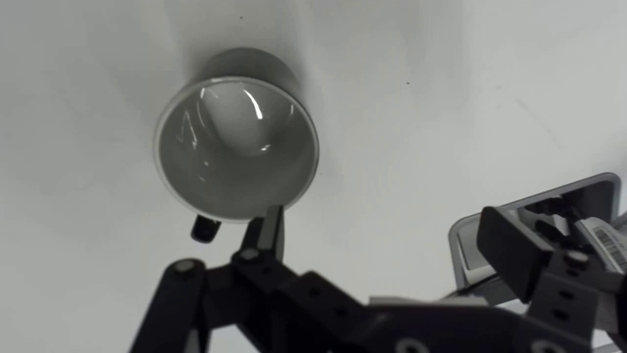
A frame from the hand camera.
- distance camera to pixel x=314, y=28: 25 centimeters
- nearer of pixel x=23, y=169 and pixel x=530, y=199: pixel x=23, y=169
- nearer to lens (pixel x=185, y=252 / pixel x=136, y=70): pixel x=136, y=70
